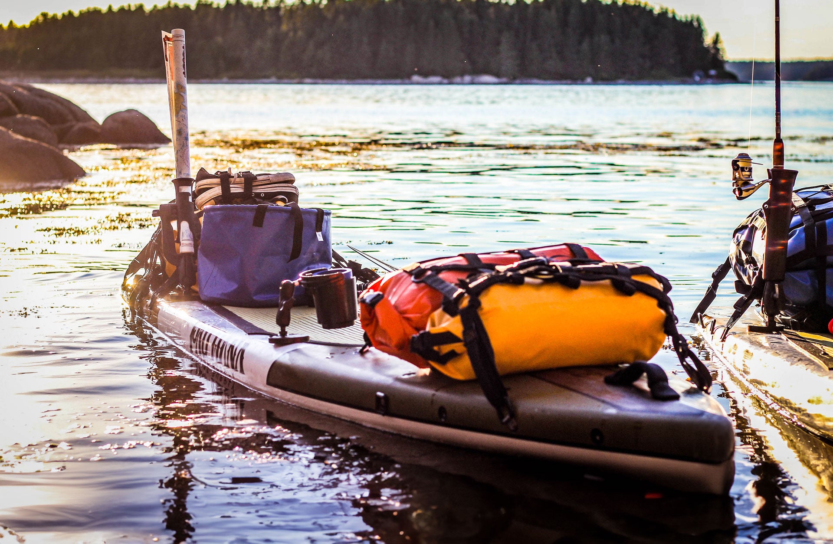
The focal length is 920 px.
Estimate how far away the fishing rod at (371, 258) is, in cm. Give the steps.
Opposite edges: (346, 245), (396, 270)
Actual size ≈ 39.0 cm
Apparent size = √((396 − 346)² + (270 − 245)²) = 56 px
Depth = focal length × actual size ÷ apparent size = 920 × 39.0 ÷ 56 = 640.7 cm
